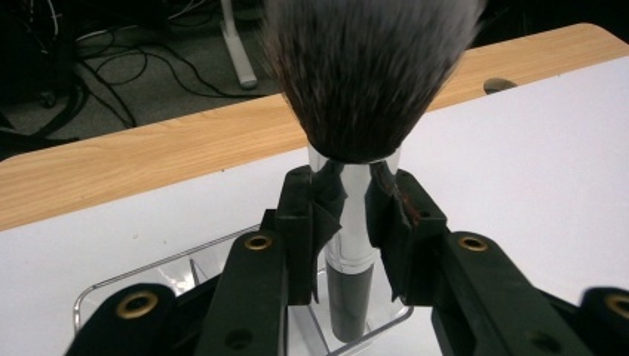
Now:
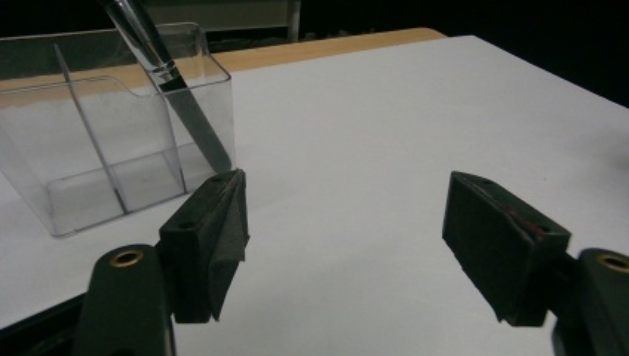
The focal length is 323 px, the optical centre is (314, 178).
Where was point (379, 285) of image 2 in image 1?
out of view
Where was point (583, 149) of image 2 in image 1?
out of view
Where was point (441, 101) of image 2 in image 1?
out of view
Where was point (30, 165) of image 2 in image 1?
out of view
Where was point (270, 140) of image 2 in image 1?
hidden
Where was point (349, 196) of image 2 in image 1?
out of view
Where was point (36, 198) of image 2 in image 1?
out of view
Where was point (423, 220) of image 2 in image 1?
out of view
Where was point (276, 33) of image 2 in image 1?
out of view
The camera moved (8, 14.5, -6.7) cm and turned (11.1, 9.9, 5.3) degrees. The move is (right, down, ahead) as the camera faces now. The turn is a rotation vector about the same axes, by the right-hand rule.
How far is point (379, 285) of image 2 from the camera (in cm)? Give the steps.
In image 1: out of view, so can't triangulate
Estimated depth ~ 20.8 cm
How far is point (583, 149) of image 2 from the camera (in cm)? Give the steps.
In image 1: out of view, so can't triangulate
Estimated depth ~ 35.8 cm
